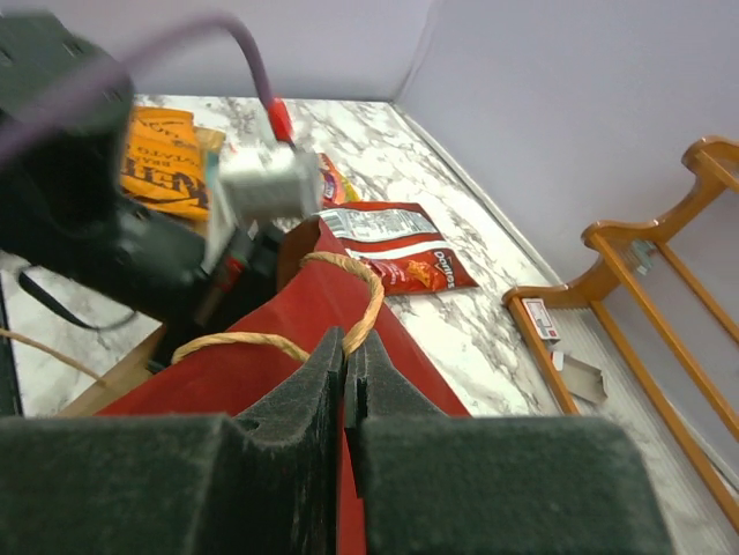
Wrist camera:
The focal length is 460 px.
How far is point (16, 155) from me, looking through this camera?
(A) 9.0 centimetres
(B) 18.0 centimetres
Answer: (B) 18.0 centimetres
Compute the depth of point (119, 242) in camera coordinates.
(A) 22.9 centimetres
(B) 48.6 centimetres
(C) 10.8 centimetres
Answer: (A) 22.9 centimetres
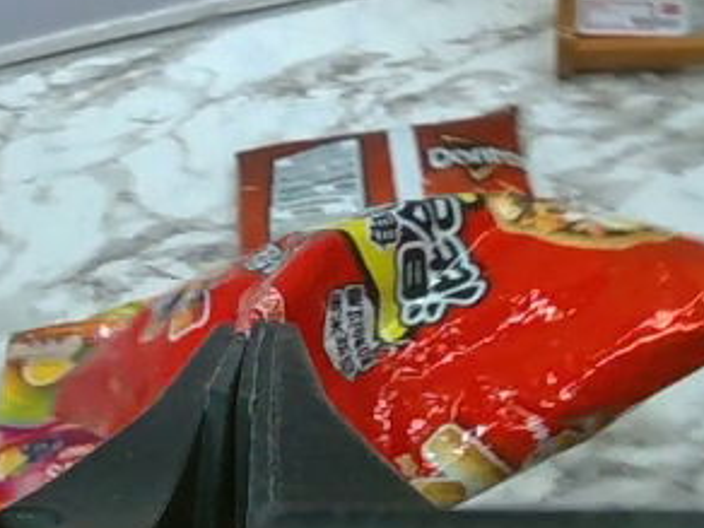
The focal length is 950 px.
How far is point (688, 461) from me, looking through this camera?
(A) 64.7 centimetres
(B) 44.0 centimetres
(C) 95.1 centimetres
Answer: (B) 44.0 centimetres
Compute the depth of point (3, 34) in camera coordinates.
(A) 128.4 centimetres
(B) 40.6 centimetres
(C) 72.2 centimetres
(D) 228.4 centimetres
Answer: (C) 72.2 centimetres
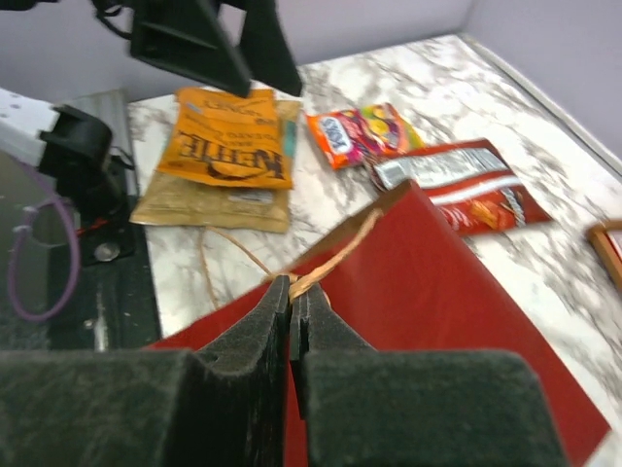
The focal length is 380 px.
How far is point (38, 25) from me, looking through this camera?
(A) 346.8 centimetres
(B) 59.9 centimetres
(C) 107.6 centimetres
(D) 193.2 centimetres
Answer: (B) 59.9 centimetres
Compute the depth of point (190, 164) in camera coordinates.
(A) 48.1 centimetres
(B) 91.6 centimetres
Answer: (A) 48.1 centimetres
